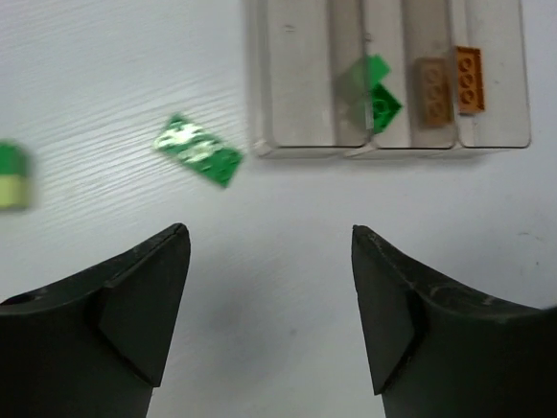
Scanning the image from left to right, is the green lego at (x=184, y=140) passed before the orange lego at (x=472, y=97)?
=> yes
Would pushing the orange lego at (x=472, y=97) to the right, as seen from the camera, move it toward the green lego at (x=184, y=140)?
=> no
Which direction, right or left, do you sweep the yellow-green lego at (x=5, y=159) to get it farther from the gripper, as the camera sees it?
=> left
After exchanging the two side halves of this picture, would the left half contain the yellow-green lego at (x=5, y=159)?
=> no
